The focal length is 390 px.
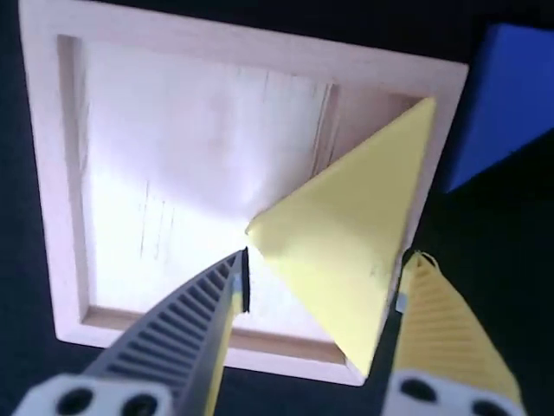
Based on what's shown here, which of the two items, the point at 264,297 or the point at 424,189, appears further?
the point at 264,297

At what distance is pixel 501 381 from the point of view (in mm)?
78

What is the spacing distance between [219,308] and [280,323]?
0.182 feet

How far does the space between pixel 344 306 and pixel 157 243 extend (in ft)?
0.230

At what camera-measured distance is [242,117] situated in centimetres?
11.9

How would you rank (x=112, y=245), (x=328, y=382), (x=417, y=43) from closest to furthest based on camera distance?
(x=417, y=43) < (x=112, y=245) < (x=328, y=382)

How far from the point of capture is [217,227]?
13.6 cm

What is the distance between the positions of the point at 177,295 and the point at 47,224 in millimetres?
60

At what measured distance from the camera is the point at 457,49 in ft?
0.361

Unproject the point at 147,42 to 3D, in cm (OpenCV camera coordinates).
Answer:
(-3.4, -4.5, 11.0)

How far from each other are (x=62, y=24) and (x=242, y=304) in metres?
0.094

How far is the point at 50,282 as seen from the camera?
5.68 inches

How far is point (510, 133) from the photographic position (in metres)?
0.116

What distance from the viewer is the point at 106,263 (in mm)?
144

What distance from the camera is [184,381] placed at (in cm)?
7.9

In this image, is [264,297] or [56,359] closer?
[264,297]

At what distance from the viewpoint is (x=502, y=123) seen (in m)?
0.114

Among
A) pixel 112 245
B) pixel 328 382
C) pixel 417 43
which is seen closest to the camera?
pixel 417 43

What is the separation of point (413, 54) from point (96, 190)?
0.350ft

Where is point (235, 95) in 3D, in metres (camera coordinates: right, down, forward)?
(-0.009, -0.032, 0.116)

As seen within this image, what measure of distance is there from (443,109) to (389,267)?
53mm

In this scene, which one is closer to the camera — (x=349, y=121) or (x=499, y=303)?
(x=349, y=121)

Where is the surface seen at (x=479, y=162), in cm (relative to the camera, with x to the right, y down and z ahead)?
(6.4, -1.2, 12.0)
